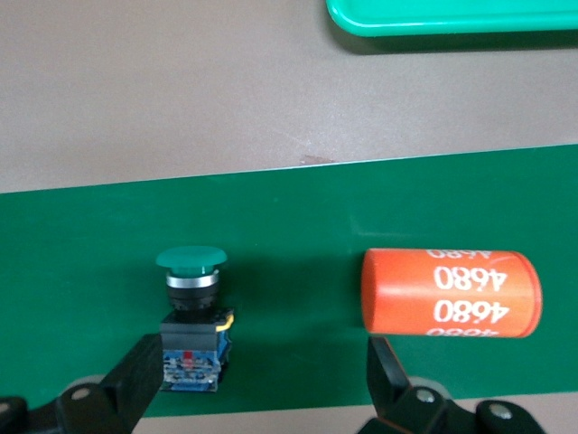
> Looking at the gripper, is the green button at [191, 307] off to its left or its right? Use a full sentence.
To bring the tool in line with the green button at [191, 307], nudge it left.
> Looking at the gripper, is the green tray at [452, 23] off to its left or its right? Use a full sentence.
To bring the tool in line with the green tray at [452, 23], nudge it right.
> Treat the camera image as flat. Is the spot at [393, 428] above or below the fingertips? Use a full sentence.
The spot at [393, 428] appears below the fingertips in the camera image.
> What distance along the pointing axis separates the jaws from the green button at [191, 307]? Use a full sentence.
The gripper's remaining advance to be level with the green button at [191, 307] is 0.027 m.
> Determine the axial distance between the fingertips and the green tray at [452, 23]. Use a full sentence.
Moving straight along its axis, the tool tip reaches the level of the green tray at [452, 23] after 0.102 m.
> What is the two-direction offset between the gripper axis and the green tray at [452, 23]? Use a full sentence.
The in-plane displacement from the gripper axis to the green tray at [452, 23] amounts to 0.125 m to the right and 0.187 m up.
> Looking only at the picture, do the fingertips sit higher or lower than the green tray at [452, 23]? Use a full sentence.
The fingertips are lower in the picture.
